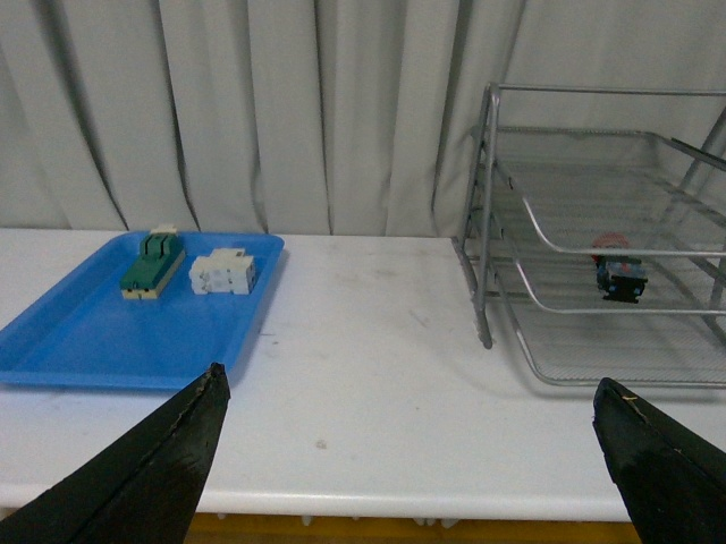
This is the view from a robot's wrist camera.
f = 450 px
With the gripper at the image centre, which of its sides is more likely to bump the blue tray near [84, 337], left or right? Left.
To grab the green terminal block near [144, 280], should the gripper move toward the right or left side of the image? Left.
